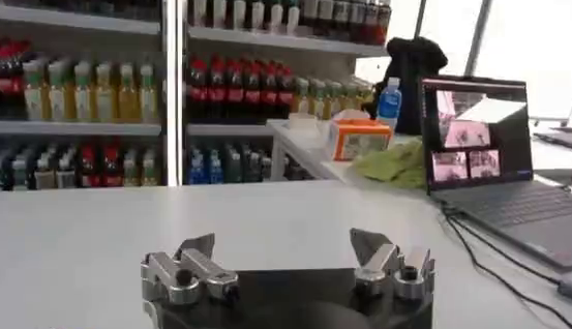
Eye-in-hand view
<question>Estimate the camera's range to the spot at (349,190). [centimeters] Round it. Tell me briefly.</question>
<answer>The spot at (349,190) appears at a camera distance of 68 centimeters.</answer>
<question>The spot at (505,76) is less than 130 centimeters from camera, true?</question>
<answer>No.</answer>
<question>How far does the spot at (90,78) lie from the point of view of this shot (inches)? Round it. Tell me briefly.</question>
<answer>Relative to the camera, the spot at (90,78) sits at a depth of 47 inches.</answer>
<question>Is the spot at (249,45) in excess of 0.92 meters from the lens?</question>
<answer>Yes.</answer>
